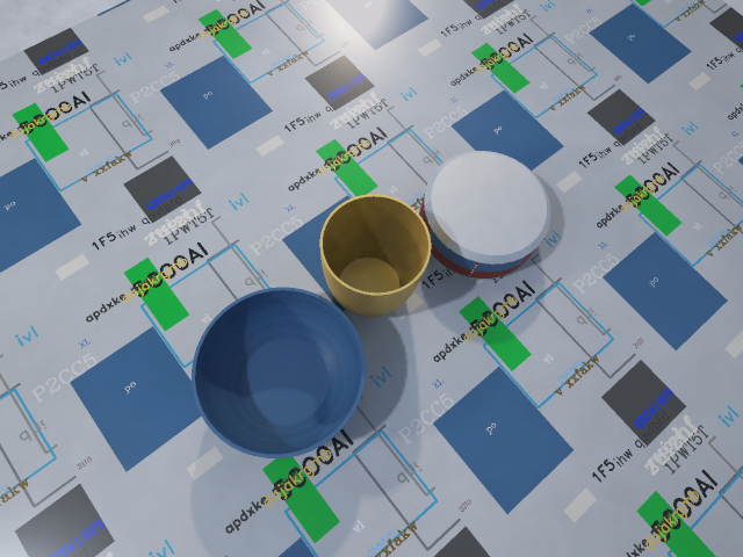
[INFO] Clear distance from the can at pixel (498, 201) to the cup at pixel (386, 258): 1.9 centimeters
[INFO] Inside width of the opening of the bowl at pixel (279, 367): 9.2 centimeters
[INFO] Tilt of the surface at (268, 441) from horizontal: 53°
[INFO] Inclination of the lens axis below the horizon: 68°
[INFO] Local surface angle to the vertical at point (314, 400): 89°
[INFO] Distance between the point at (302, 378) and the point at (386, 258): 9.8 centimeters
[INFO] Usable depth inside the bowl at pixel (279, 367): 3.6 centimeters
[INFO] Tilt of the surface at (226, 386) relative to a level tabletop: 46°
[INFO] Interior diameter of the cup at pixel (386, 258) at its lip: 5.9 centimeters
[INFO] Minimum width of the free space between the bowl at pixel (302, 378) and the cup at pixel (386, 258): 0.5 centimeters
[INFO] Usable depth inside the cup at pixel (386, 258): 6.8 centimeters
